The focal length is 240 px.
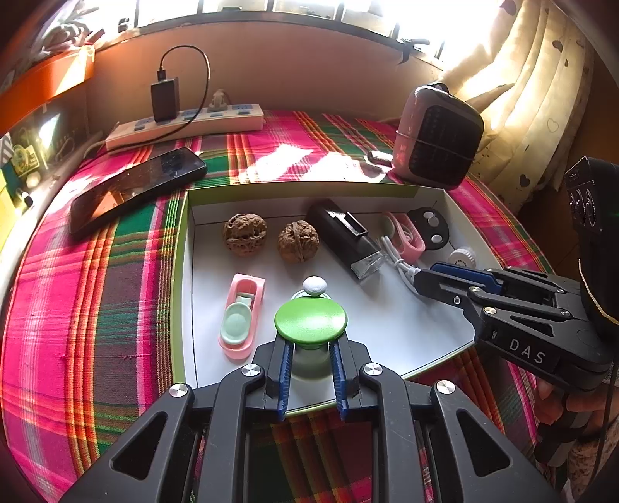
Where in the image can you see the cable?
[402,267]

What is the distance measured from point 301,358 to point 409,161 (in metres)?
0.26

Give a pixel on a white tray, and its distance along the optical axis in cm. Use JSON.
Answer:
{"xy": [187, 271], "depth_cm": 13.2}

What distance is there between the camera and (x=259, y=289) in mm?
126

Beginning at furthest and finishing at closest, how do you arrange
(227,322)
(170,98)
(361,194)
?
(170,98)
(361,194)
(227,322)

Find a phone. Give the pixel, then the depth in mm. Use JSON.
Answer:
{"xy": [135, 190], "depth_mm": 177}

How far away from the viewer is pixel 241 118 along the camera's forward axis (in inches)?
11.37

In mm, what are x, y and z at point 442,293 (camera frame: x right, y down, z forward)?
(85, 20, 135)

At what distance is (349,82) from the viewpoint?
1.318ft

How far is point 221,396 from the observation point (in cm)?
6.3

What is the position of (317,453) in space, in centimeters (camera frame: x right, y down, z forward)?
(0.4, 9.9, 9.5)

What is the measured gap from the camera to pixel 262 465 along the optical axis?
0.09 m

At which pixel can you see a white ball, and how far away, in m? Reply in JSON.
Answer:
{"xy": [314, 286], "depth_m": 0.121}

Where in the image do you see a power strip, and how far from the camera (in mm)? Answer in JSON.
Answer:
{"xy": [187, 131], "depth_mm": 272}

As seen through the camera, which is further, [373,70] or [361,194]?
[373,70]

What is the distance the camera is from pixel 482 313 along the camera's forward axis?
93 millimetres

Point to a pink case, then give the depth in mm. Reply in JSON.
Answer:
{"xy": [242, 317], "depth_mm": 112}

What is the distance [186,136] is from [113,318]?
276mm

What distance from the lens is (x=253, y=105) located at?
1.071ft

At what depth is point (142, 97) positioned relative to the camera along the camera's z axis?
0.991 ft

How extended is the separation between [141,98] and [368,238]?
515 millimetres

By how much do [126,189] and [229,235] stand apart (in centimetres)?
14.3

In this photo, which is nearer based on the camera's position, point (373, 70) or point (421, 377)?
point (421, 377)
